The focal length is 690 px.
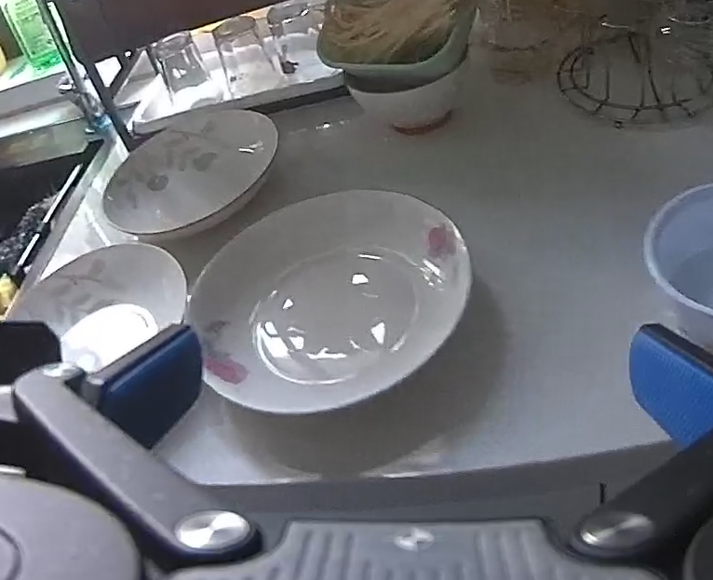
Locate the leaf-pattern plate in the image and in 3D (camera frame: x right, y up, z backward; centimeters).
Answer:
(100,290), at (-21.9, -0.7, -56.1)

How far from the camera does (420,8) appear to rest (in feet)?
1.71

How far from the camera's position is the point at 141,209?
0.65 metres

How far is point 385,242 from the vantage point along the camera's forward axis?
1.704 feet

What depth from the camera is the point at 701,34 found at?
1.543 feet

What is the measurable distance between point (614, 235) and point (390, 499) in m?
0.24

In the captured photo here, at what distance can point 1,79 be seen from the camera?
0.95 meters

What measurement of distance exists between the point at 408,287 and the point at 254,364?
12.1 centimetres

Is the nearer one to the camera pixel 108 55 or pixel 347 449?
pixel 347 449

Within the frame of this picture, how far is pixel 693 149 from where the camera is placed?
50.1 centimetres

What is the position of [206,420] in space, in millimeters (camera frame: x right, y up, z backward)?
(-103, -91, -459)

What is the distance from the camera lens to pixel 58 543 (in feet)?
0.18

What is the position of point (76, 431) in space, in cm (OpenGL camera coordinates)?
(-3.4, -1.8, -7.8)

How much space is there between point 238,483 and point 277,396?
0.06m

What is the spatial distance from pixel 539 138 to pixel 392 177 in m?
0.13

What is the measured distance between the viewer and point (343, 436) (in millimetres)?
423

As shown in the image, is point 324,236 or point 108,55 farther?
point 108,55

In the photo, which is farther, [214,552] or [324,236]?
[324,236]
